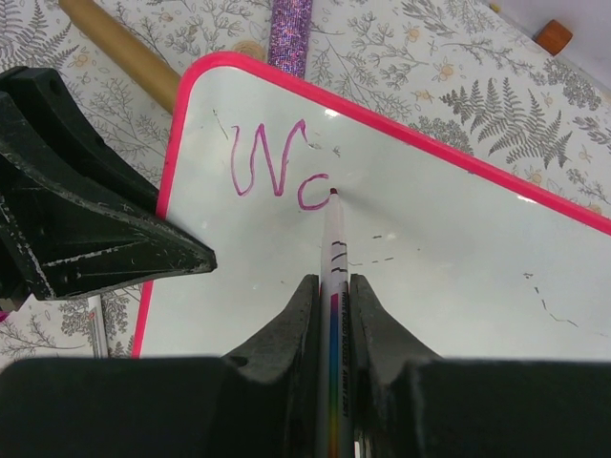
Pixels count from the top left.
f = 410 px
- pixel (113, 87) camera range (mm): 424
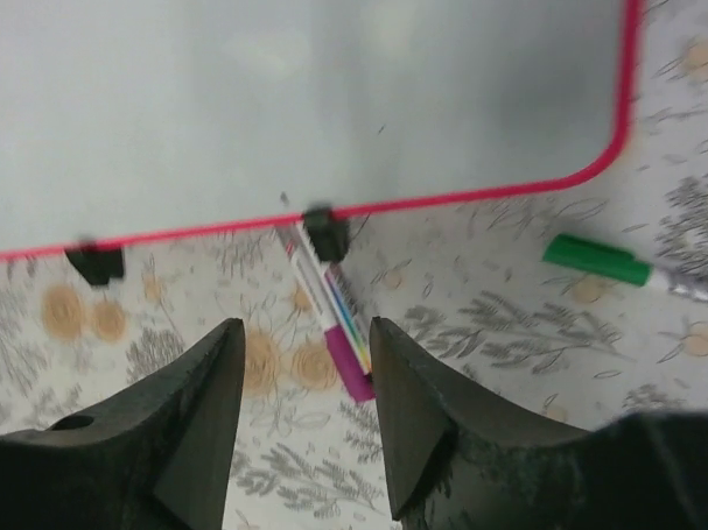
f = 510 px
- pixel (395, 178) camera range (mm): 224
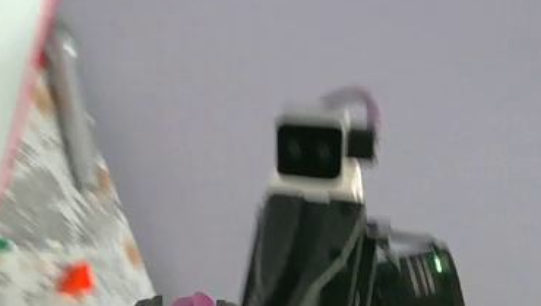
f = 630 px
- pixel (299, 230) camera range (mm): 360
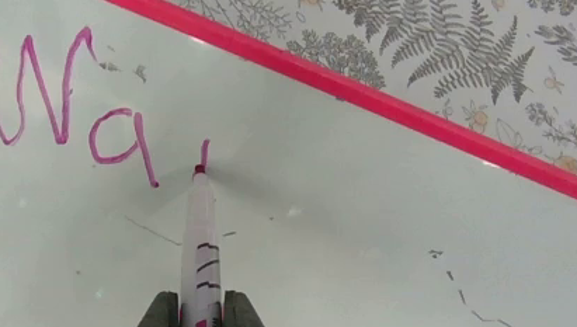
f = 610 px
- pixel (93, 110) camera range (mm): 189
